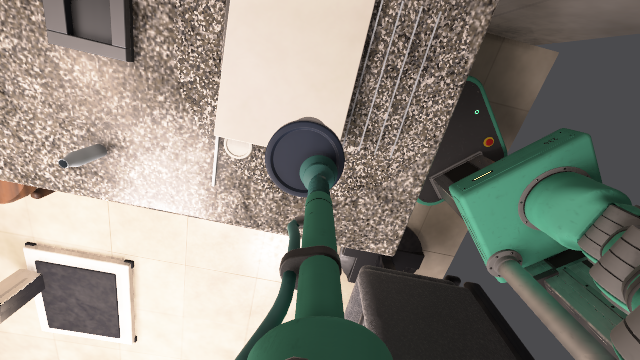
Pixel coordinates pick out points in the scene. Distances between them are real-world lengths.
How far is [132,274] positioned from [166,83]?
1.882 m

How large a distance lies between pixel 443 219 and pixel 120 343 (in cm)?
268.8

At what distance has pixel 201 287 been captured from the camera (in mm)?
1959

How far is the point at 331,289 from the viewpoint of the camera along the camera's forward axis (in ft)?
0.326

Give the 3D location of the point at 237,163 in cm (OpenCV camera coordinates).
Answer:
(-19.8, -4.0, 64.6)

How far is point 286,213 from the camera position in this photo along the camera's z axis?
2.288ft

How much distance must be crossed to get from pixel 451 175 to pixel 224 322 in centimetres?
195.5

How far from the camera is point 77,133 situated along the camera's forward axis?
0.619m

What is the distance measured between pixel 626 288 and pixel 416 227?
4.941 ft

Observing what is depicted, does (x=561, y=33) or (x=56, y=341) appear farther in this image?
(x=56, y=341)

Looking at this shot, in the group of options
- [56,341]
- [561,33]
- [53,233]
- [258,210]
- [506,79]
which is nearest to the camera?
[258,210]

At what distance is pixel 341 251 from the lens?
70.93 inches

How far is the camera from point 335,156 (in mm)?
229

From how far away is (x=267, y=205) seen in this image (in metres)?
0.689

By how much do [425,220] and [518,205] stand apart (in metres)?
1.120

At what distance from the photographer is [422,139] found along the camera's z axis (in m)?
0.622

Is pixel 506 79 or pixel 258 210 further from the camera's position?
pixel 506 79

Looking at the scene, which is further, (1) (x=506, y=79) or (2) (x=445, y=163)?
(1) (x=506, y=79)

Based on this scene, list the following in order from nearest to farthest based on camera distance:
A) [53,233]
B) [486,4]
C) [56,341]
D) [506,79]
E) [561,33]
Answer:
[486,4]
[561,33]
[506,79]
[53,233]
[56,341]

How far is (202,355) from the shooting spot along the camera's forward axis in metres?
2.237

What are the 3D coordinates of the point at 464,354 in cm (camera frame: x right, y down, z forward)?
(46.9, 56.7, 87.2)

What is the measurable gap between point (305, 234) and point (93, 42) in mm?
657

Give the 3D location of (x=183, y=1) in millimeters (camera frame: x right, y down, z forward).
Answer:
(-264, -346, 520)
